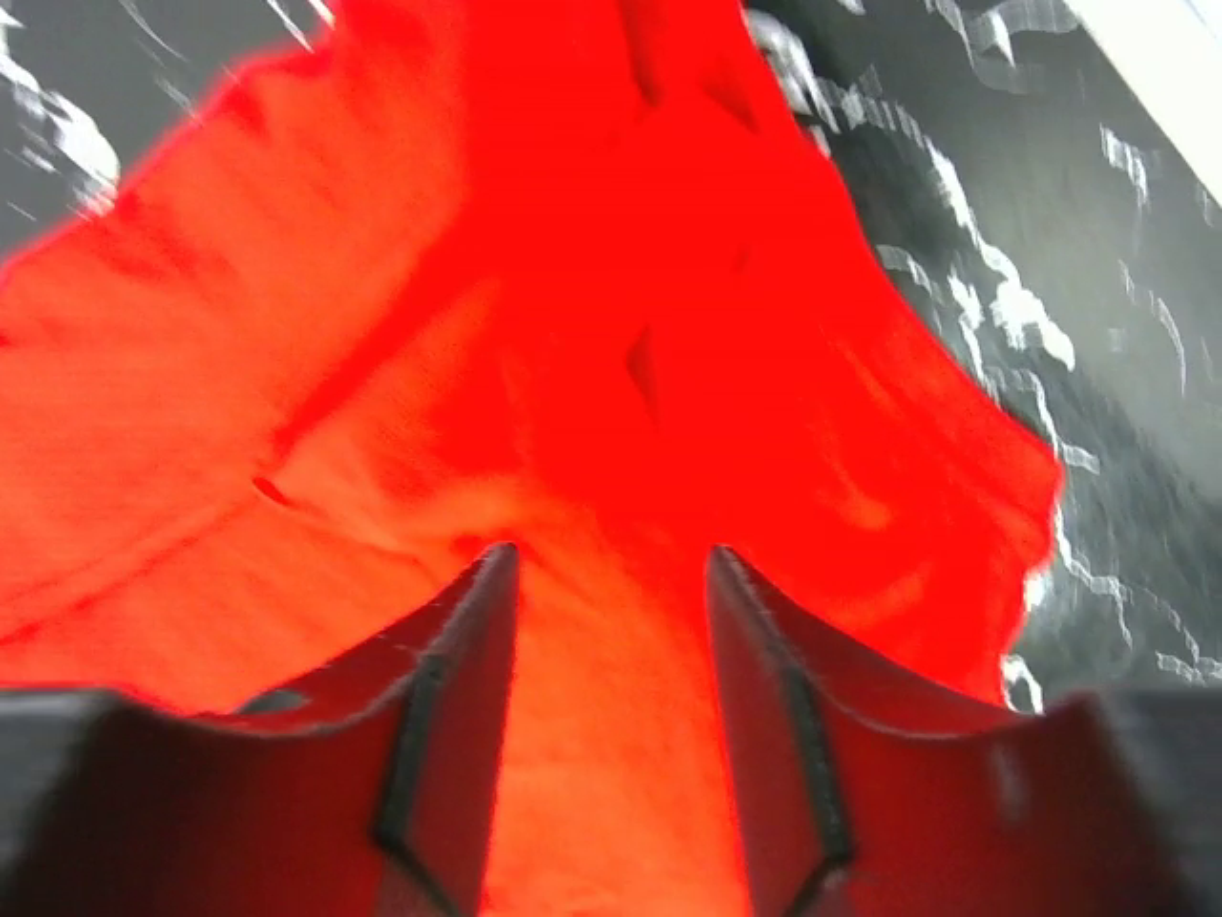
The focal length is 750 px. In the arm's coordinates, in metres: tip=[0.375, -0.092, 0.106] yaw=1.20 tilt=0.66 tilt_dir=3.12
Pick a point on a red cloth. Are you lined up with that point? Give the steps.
Red cloth: pixel (485, 272)
Spot straight below the gripper: (688, 455)
Error right in the picture: about -0.062 m
Error up in the picture: about 0.056 m
Picture right, in the arm's axes = (cos(yaw), sin(yaw)) = (cos(1.20), sin(1.20)) = (0.362, 0.932)
Picture up, in the arm's axes = (-sin(yaw), cos(yaw)) = (-0.932, 0.362)
Move = error right * picture right + error up * picture up = -0.062 * (0.362, 0.932) + 0.056 * (-0.932, 0.362) = (-0.075, -0.038) m
New position = tip + move = (0.375, -0.092) + (-0.075, -0.038) = (0.300, -0.130) m
Length of the move = sqrt((-0.075)^2 + (-0.038)^2) = 0.084 m
Lined up (within 0.02 m)? 0.084 >= 0.02, so no
